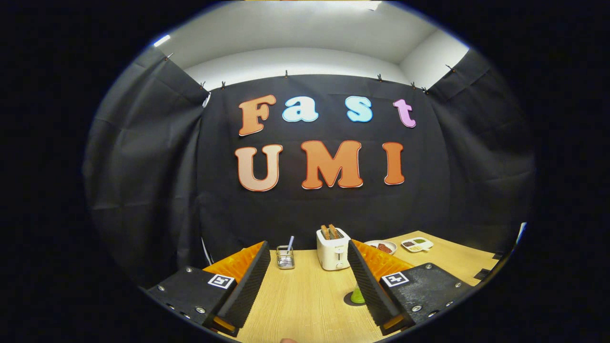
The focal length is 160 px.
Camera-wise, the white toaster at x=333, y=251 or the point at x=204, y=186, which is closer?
The white toaster at x=333, y=251.

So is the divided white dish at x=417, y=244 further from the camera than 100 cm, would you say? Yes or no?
No.

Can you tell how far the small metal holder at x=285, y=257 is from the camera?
56.3 cm.

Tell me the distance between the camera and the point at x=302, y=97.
98.5 cm.

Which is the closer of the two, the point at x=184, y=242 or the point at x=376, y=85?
The point at x=184, y=242.

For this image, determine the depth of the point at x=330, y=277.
46.3 cm.

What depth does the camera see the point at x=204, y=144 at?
90.4 cm.

